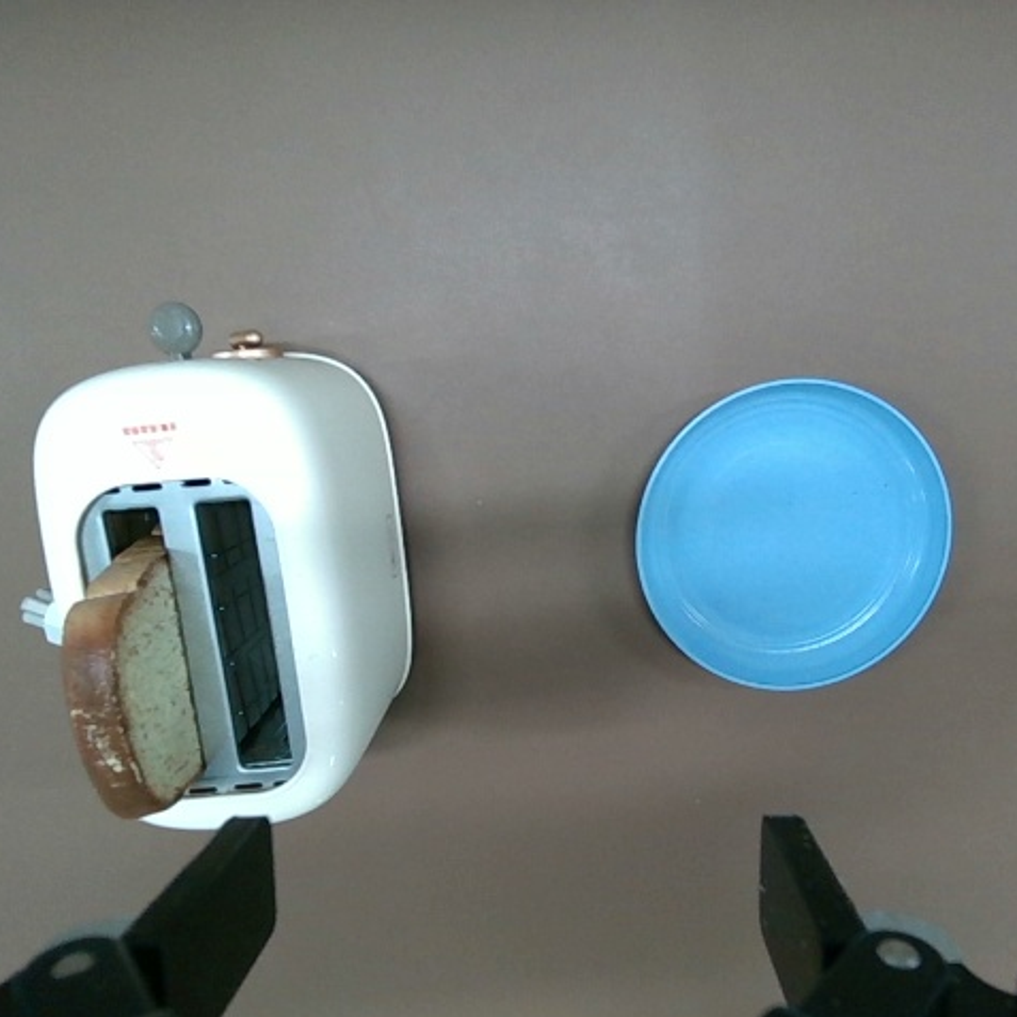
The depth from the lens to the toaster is 36 cm.
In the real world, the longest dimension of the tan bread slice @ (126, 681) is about 10 cm.
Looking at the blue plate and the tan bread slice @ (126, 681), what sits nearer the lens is the tan bread slice.
